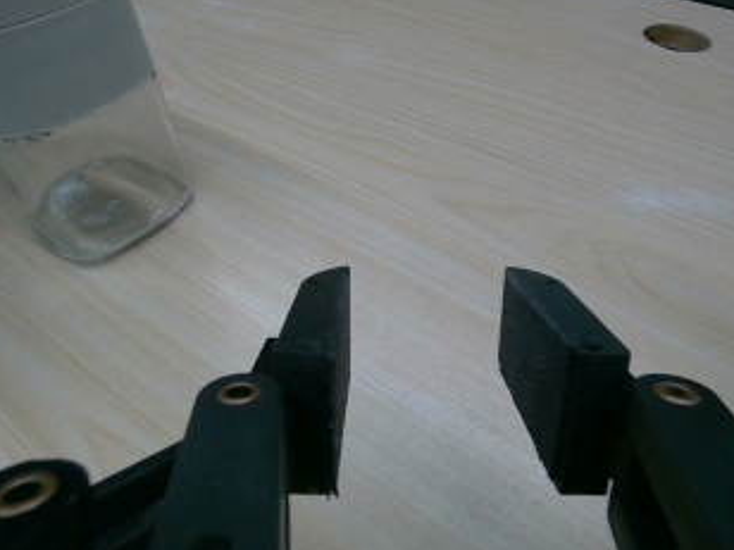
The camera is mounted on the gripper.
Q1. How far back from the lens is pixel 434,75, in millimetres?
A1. 345 millimetres

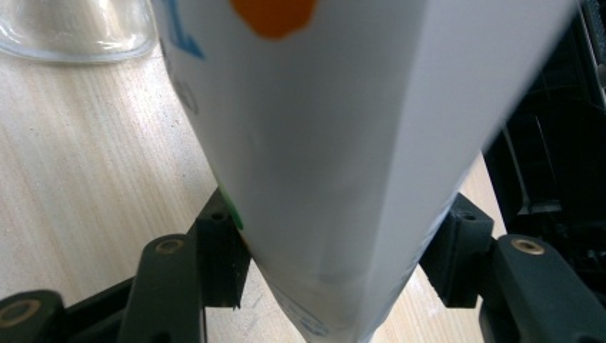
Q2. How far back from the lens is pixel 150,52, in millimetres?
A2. 155 millimetres

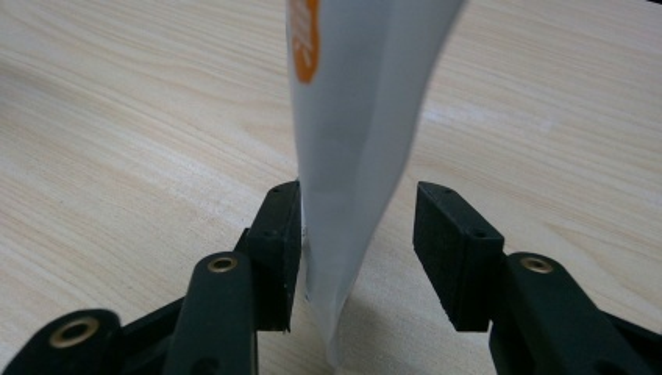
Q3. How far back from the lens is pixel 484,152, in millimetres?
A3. 185 millimetres

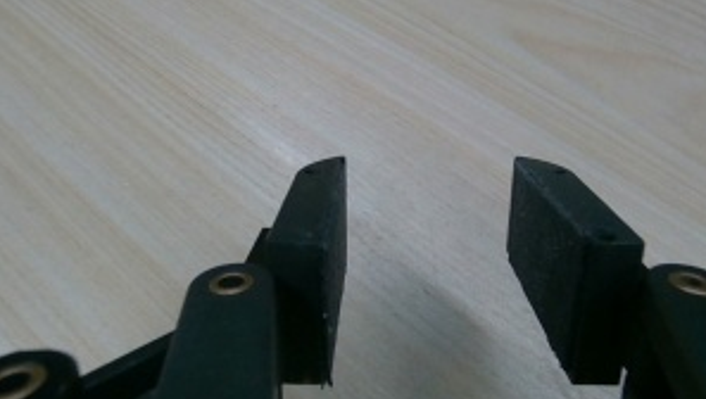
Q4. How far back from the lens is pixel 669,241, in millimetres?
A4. 133 millimetres

